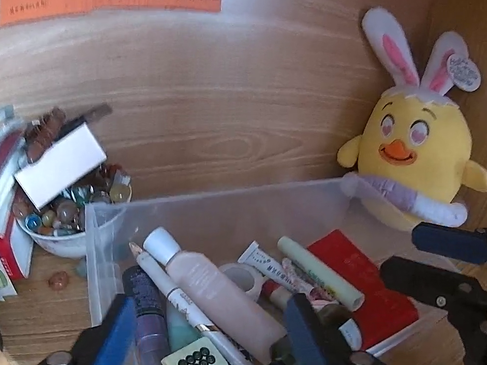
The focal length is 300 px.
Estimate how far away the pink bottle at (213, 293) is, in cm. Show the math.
Actual span ≈ 2.8 cm
Edges: (200, 308), (228, 277)
Span in the image = sqrt((228 - 200)^2 + (308 - 277)^2) = 42 px
Distance = focal length * actual span / span in the image = 300 * 2.8 / 42 = 20.0 cm
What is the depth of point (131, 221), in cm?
21.9
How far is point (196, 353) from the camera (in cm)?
16.6
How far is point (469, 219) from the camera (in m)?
0.304
